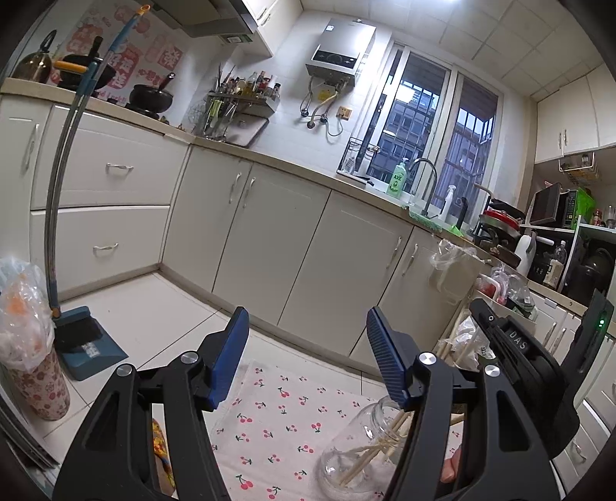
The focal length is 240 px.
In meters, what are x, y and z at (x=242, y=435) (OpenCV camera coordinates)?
(-0.073, 0.211, 0.204)

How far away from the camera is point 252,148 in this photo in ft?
5.085

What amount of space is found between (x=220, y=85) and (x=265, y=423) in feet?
6.419

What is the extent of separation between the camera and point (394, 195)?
1518mm

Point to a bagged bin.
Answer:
[26, 347]

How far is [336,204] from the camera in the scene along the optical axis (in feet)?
3.286

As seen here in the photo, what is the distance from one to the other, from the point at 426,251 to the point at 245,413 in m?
0.944

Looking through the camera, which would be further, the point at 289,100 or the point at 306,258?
the point at 289,100

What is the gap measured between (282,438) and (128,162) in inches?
41.66

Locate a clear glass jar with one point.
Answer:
(357, 455)

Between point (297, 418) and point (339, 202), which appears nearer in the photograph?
point (297, 418)

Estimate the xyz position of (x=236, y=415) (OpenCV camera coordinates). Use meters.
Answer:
(-0.085, 0.202, 0.231)

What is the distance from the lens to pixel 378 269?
3.293 ft

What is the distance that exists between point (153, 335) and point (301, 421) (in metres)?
0.834

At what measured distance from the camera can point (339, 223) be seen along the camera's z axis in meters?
1.011

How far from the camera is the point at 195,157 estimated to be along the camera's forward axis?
3.563ft

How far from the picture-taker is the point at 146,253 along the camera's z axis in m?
1.087

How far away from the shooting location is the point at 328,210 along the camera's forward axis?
3.318 feet

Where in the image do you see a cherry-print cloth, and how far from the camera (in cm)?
(276, 424), 23.9 cm

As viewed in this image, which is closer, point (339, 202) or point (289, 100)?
point (339, 202)
